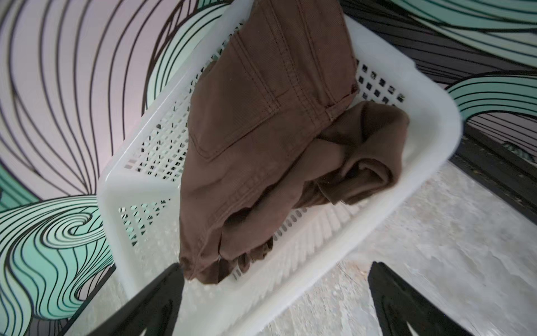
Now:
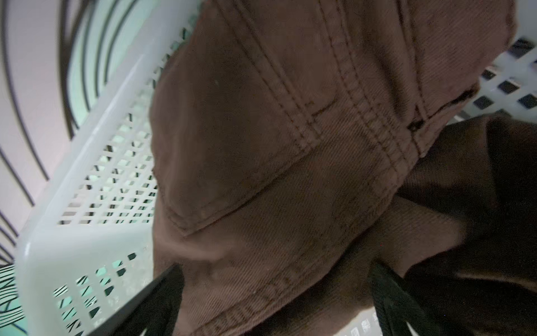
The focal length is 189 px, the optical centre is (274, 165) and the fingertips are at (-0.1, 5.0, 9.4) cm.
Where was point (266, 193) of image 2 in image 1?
[250, 133]
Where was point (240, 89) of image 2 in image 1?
[241, 83]
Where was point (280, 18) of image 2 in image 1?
[261, 52]
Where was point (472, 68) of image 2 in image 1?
[344, 77]
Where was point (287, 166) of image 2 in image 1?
[261, 121]
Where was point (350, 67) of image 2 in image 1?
[293, 75]
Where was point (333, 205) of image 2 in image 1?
[282, 140]
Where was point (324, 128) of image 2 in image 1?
[281, 103]
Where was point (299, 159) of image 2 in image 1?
[268, 118]
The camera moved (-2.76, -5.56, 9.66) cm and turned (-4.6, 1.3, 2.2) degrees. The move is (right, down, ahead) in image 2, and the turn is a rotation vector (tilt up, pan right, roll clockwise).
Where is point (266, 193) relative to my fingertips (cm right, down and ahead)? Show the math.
Match in image 1: (250, 133)
Lens distortion: small, but non-square pixels can throw off triangulation
Depth ≈ 9.5 cm
Right of the camera = (x − centre x) × depth / focal length = (266 − 274) × 9.5 / 189 = -0.4 cm
Down from the camera = (y − centre y) × depth / focal length = (193 − 165) × 9.5 / 189 = 1.4 cm
From the fingertips = (right, down, depth) − fingertips = (-0.4, 1.4, 9.5) − (-0.1, 5.0, 9.4) = (-0.3, -3.6, 0.1) cm
Would closing now pinch that exact spot? no
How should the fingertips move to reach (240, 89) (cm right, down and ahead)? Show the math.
Match in image 1: (241, 83)
Lens distortion: small, but non-square pixels can throw off triangulation
Depth ≈ 8.9 cm
Right of the camera ≈ -1.6 cm
Down from the camera ≈ -3.4 cm
From the fingertips = (right, down, depth) − fingertips = (-1.6, -3.4, 8.9) − (-0.1, 5.0, 9.4) = (-1.5, -8.4, -0.5) cm
Would closing now pinch that exact spot? no
